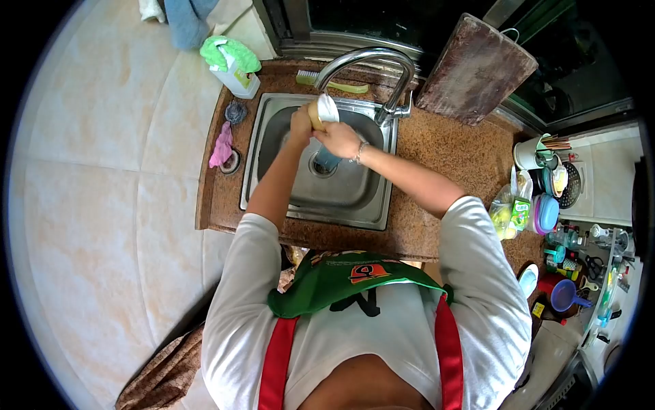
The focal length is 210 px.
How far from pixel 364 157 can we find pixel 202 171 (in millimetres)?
484

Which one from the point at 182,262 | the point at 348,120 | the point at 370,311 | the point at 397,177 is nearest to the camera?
the point at 370,311

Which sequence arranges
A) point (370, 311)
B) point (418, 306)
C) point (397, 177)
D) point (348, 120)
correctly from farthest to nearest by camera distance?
1. point (348, 120)
2. point (397, 177)
3. point (370, 311)
4. point (418, 306)

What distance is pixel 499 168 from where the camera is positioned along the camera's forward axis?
582mm

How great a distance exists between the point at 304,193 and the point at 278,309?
2.045ft

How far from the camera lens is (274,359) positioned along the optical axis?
15.6 cm

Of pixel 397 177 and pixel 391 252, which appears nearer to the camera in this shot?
pixel 397 177

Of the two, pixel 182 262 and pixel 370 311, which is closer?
pixel 370 311

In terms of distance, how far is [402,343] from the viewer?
0.517ft

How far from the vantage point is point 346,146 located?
39.5cm

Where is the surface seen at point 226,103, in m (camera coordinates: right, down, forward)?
(-0.337, -0.340, 0.559)

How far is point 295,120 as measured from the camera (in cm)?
44.8

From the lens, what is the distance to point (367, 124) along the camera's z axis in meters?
0.70

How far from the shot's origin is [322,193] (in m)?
0.83

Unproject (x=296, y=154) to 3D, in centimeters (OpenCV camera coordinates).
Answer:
(-7.0, -11.4, 42.8)

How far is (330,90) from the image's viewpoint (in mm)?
588

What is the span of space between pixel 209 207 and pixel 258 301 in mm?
496

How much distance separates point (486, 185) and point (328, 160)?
24.01 inches

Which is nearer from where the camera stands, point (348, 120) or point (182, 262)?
point (182, 262)

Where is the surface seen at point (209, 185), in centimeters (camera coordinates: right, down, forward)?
(-38.4, -7.2, 58.9)

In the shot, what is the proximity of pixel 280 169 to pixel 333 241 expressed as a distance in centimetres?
29.6

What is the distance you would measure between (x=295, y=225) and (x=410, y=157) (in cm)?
40.6

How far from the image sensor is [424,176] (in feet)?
1.08
